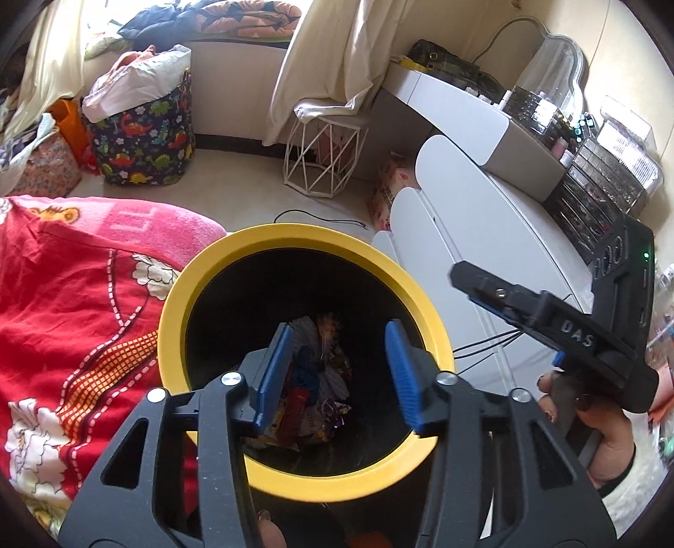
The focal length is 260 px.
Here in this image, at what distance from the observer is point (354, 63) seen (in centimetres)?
82.3

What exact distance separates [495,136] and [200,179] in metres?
1.199

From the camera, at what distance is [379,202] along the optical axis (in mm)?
1191

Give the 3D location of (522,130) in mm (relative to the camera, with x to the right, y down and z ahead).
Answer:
(411, -305, 402)

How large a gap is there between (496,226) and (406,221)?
0.355m

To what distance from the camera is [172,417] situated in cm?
6.2

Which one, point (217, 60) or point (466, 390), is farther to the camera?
point (217, 60)

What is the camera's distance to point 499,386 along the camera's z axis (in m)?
0.386

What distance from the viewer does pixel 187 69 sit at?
0.718 m

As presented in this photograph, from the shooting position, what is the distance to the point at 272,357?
9.6 cm

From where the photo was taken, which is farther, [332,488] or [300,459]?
[300,459]

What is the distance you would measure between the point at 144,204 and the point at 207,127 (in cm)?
119.1

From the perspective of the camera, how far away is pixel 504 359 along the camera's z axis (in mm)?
393

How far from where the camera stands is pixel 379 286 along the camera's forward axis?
0.307 metres

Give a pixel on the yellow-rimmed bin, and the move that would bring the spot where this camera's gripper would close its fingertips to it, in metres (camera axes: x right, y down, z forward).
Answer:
(211, 269), offset (-0.113, -0.034, 0.086)

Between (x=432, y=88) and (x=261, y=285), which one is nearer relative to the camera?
(x=261, y=285)

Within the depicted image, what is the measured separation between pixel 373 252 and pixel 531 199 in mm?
569

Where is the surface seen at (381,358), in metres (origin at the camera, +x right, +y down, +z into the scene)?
(0.058, 0.116, 0.319)

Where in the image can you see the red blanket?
(63, 303)
